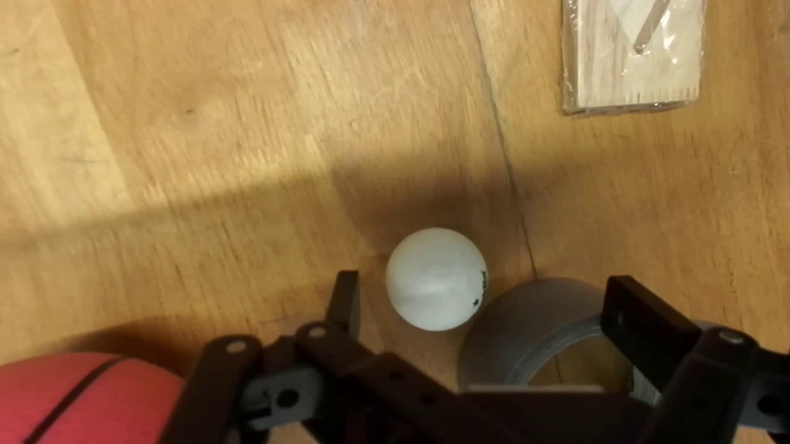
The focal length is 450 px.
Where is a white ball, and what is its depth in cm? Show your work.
Location: (437, 279)
Edges: (436, 227), (436, 331)
Size in pixels = 331 - 227 = 104 px
Real size ~ 3.9 cm
Distance from the camera = focal length * real size / size in pixels = 450 * 3.9 / 104 = 16.9 cm
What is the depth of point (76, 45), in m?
0.168
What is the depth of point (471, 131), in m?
0.191
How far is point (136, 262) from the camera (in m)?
0.182
